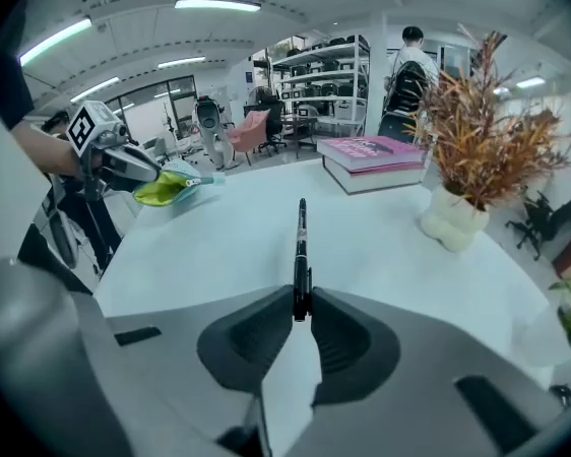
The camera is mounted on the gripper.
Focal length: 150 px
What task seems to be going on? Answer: The gripper is holding or picking up a pen above the white table.
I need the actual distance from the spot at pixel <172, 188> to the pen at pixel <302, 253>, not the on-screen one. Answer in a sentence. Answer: The vector from the spot at pixel <172, 188> to the pen at pixel <302, 253> has a length of 343 millimeters.
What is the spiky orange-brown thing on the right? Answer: A plant in a pale pot
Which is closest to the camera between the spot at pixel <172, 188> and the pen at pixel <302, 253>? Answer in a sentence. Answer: Comparing how far the spot at pixel <172, 188> and the pen at pixel <302, 253> are from the camera, the nearer is the pen.
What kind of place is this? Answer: It is a bright workshop or office with a white table in front and shelves and chairs behind.
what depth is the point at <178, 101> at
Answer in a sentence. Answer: The point at <178, 101> lies at roughly 3566 millimeters from the camera.
